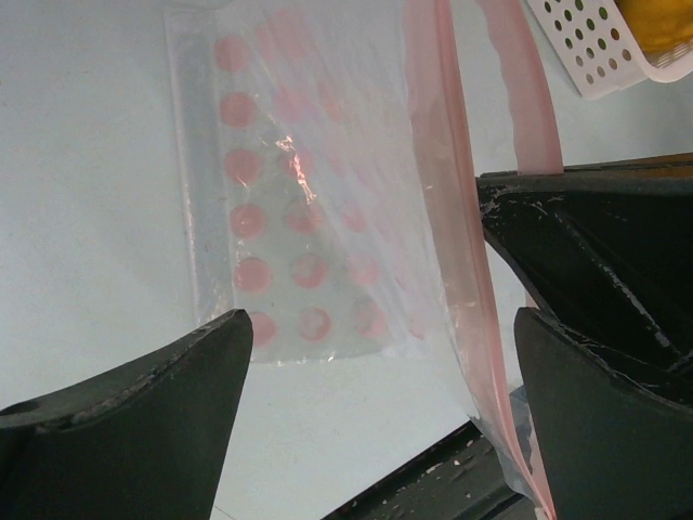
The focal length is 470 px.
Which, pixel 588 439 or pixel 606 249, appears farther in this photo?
pixel 606 249

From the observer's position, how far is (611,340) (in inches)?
4.99

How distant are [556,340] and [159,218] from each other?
0.990ft

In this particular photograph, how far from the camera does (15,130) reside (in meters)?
0.340

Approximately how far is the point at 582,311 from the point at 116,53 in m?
0.348

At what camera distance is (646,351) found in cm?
11.7

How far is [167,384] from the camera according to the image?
0.096 m

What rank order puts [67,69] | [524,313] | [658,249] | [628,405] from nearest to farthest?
[628,405], [658,249], [524,313], [67,69]

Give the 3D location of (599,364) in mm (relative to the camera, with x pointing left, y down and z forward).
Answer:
(-54, 22, 94)

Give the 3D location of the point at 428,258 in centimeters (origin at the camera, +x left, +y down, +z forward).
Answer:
(-6.3, -0.1, 35.1)

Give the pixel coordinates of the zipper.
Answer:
(453, 217)

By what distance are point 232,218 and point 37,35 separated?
0.180 metres

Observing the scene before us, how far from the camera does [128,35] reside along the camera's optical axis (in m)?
0.339

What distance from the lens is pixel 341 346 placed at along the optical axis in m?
0.353

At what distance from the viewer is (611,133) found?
0.349 metres

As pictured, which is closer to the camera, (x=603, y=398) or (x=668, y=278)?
(x=603, y=398)

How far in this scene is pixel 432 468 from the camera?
0.357m

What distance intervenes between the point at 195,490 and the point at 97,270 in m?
0.278
